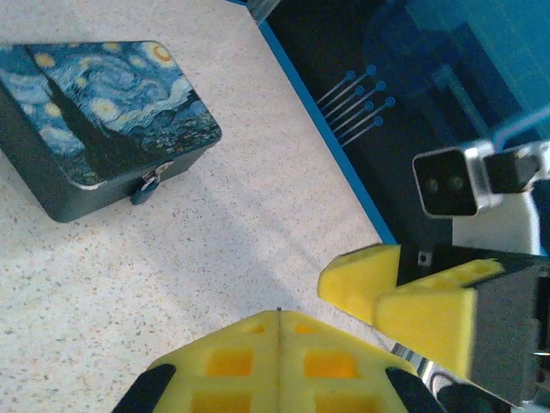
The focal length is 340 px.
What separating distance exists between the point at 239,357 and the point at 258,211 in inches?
15.60

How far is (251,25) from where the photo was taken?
0.691 m

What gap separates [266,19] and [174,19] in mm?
305

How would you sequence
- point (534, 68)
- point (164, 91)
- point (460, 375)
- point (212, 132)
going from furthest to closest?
point (534, 68) → point (212, 132) → point (164, 91) → point (460, 375)

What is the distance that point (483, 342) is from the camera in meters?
0.129

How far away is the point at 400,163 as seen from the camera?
67.1 centimetres

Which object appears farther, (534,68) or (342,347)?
(534,68)

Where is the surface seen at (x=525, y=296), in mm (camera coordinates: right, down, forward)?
(103, 37, 136)

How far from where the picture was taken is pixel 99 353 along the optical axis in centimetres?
27.1

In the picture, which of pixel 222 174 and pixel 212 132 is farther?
pixel 222 174

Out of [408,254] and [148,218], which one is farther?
[148,218]

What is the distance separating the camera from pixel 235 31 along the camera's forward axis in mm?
637

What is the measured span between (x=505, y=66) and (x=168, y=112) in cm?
53.2

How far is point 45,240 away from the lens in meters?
0.279

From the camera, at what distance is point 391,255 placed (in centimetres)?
21.5

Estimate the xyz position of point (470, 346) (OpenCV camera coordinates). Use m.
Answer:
(0.075, 0.054, 0.127)

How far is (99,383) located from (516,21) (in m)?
0.707

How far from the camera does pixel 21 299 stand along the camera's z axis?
9.94 inches

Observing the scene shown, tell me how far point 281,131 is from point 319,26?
10.99 inches

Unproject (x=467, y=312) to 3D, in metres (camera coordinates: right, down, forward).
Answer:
(0.074, 0.041, 0.127)

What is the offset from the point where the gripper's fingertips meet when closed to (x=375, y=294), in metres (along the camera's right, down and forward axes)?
(0.061, 0.021, 0.116)

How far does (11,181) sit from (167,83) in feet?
0.548

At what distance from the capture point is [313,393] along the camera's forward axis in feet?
0.182

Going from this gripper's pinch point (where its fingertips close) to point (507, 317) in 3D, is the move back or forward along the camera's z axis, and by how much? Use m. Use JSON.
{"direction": "forward", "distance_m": 0.040}

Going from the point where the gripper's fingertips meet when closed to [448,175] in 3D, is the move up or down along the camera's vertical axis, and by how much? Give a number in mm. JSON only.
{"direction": "up", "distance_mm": 52}

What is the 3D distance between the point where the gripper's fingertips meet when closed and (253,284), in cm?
31.8

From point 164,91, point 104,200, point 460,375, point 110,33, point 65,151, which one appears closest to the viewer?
point 460,375
